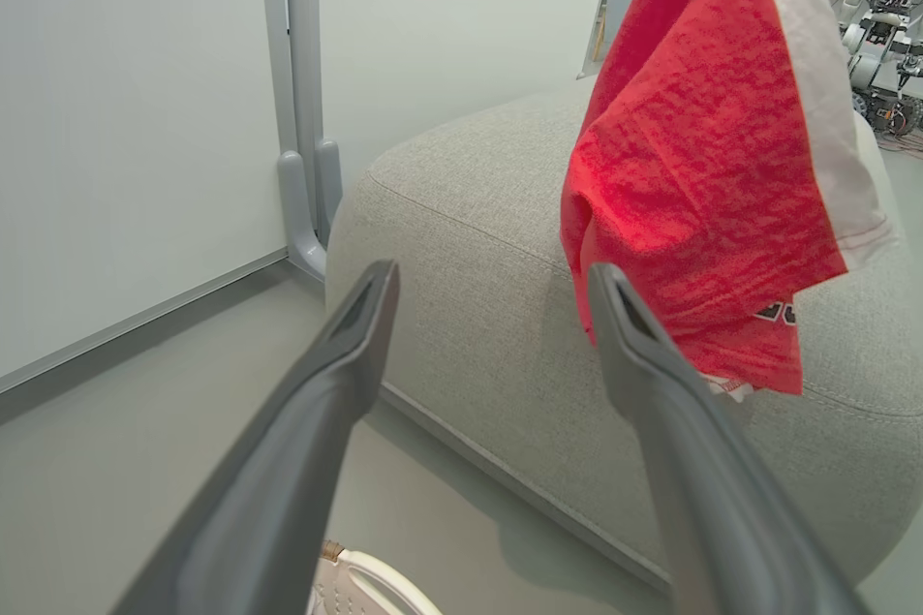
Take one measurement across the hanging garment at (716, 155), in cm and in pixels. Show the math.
Real span ≈ 13.8 cm
Edge pixels: (572, 155), (862, 156)
Span in the image = √((862 − 572)² + (156 − 155)²) = 290 px
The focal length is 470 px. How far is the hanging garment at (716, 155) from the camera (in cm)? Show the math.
Distance = focal length × real span ÷ span in the image = 470 × 13.8 ÷ 290 = 22.4 cm
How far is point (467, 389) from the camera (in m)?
0.458
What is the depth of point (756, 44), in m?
0.209
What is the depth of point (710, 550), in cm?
6.3
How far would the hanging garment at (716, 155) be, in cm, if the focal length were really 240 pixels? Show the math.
Distance = focal length × real span ÷ span in the image = 240 × 13.8 ÷ 290 = 11.4 cm
